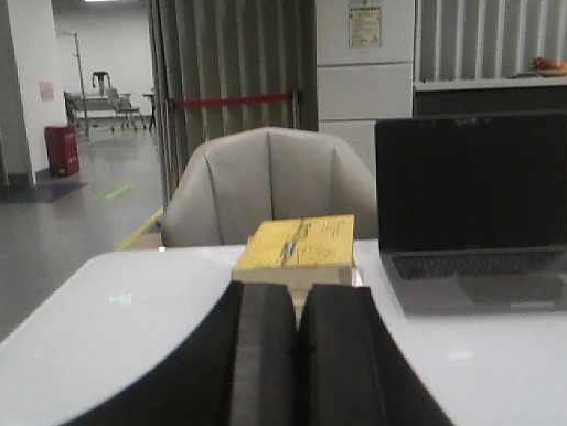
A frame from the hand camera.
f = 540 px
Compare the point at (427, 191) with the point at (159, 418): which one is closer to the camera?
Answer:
The point at (159, 418).
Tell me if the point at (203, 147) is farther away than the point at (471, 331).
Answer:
Yes.
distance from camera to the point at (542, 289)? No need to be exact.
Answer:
678 mm.
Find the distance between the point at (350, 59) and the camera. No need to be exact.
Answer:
3149 mm.
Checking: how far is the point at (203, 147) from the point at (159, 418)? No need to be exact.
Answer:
1169 mm.
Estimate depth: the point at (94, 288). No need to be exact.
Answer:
794 mm.
